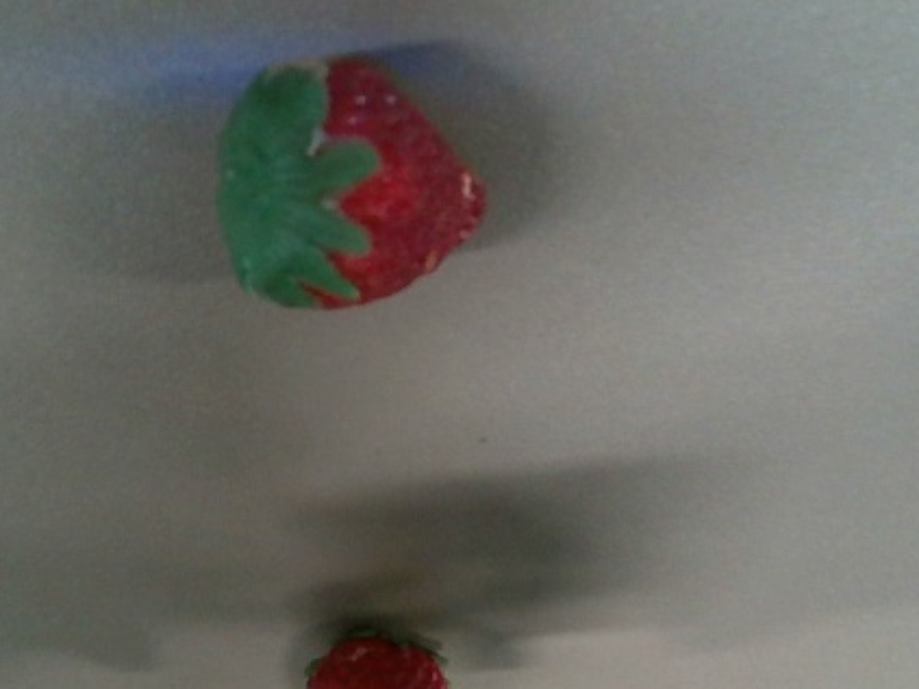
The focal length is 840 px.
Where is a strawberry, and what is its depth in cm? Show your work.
Position in the image: (348, 198)
Edges: (243, 95), (406, 285)
Size in pixels = √((406 - 243)² + (285 - 95)²) = 250 px
Real size ≈ 3.1 cm
Depth = focal length · real size / size in pixels = 840 · 3.1 / 250 = 10.4 cm
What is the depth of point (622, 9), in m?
0.110
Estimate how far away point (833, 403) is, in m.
0.146
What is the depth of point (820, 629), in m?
0.180
